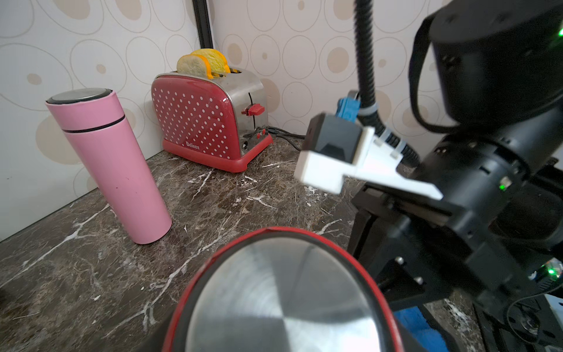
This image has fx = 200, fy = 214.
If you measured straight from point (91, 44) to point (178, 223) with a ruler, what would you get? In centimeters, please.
40.9
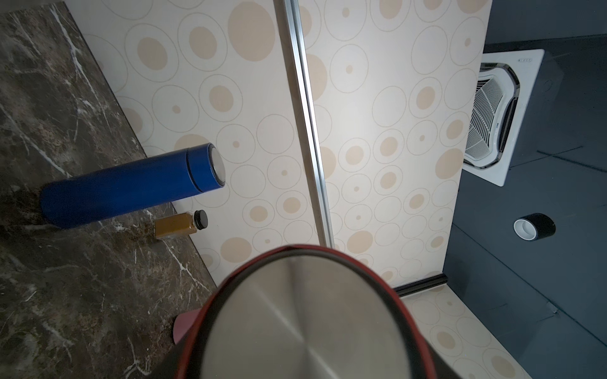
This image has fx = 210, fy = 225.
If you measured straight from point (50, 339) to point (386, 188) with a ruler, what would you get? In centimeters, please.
77.7
